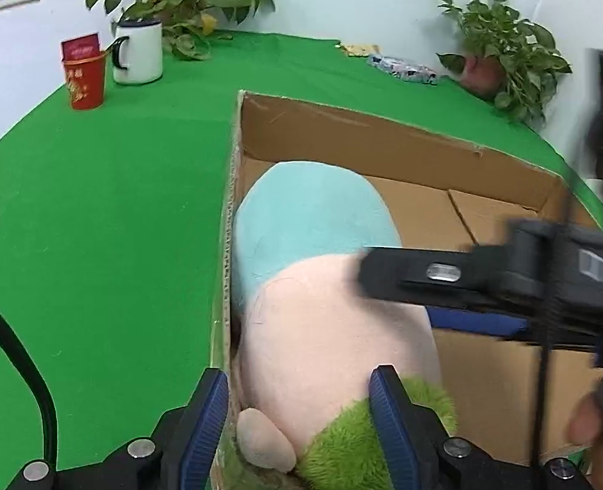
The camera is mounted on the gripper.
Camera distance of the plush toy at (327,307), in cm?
14.1 cm
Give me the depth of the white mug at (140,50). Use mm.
530 mm
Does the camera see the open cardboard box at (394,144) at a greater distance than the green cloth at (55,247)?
yes
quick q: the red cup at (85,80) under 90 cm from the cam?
yes
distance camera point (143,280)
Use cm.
27.3 cm
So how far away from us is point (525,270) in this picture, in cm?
8.4 cm
